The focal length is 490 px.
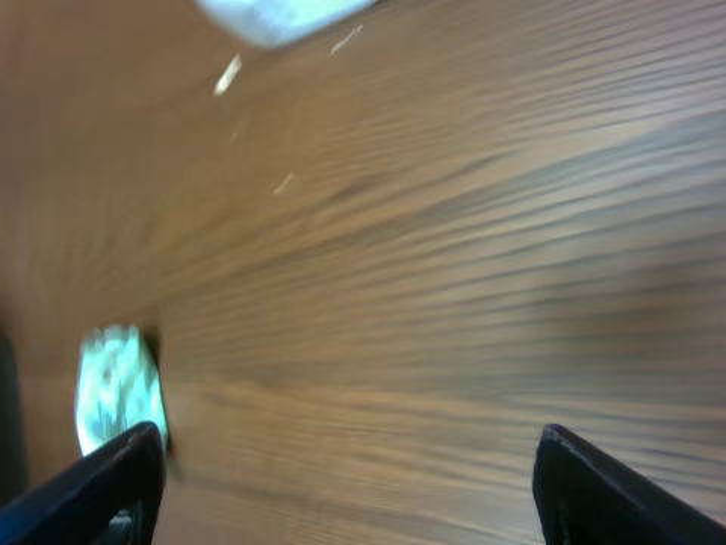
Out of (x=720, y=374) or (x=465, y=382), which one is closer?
(x=720, y=374)

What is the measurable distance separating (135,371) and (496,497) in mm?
262

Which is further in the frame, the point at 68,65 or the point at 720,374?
the point at 68,65

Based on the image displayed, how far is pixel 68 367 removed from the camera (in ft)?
1.446

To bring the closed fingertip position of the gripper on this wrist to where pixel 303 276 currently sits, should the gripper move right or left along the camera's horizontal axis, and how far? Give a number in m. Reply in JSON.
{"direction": "left", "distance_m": 0.034}

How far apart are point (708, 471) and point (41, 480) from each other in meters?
0.560

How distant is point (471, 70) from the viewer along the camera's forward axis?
24.2 centimetres

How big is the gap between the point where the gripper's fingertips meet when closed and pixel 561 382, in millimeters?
171

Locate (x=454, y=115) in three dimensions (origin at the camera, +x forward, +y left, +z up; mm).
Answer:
(248, -46, 79)

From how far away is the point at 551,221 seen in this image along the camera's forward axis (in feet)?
0.757

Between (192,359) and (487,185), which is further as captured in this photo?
(192,359)

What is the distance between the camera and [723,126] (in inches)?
7.75

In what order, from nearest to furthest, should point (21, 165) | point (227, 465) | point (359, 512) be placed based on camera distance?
point (359, 512)
point (227, 465)
point (21, 165)

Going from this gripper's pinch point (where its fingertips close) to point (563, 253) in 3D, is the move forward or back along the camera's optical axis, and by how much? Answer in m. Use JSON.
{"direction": "forward", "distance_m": 0.135}

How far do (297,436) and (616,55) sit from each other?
0.271 m

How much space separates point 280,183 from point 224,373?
0.458 feet

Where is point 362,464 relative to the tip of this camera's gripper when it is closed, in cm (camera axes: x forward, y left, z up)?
(19.8, -0.3, -8.0)

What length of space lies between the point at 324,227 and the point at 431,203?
0.068 meters

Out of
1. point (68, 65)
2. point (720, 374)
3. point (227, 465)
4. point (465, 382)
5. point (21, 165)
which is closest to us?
point (720, 374)

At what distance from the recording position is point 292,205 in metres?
0.301

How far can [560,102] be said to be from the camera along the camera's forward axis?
224 mm

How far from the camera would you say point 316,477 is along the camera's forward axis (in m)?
0.311

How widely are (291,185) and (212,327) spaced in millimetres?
120

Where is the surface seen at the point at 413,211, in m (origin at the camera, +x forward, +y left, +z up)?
(0.263, -0.027, 0.033)

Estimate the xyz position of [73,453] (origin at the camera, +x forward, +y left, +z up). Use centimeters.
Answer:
(44.9, 27.2, -17.0)

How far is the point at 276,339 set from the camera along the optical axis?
317 millimetres

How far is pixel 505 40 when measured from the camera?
23.3 cm
